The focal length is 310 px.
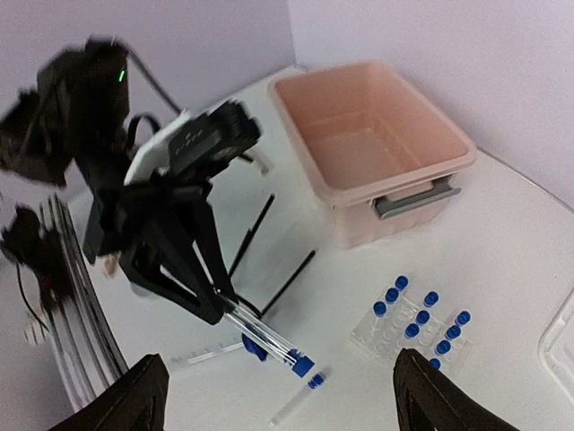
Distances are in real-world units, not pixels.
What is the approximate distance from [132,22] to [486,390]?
2.779 feet

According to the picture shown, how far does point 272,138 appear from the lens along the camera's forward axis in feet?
1.921

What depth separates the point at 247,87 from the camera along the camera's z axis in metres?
0.731

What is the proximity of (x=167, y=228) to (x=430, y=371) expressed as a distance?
6.16 inches

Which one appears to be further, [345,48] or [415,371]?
[345,48]

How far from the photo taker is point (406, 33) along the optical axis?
51.6cm

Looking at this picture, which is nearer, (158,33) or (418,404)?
(418,404)

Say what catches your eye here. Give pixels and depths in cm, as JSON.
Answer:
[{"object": "tub", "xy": [372, 135], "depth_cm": 55.1}]

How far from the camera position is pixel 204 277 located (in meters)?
0.184

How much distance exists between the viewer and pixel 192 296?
193 mm

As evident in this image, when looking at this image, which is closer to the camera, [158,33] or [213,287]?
[213,287]

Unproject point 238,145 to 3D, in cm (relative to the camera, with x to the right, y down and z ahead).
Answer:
(-2.3, -3.8, 16.1)

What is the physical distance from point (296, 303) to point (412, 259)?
6.67 inches

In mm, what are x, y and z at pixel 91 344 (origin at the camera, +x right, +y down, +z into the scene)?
(-279, 189, 368)

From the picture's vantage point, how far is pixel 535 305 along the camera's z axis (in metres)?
0.315

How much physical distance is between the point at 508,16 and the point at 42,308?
923 mm

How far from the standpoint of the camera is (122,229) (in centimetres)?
17.2

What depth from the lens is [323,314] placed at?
37.0 centimetres
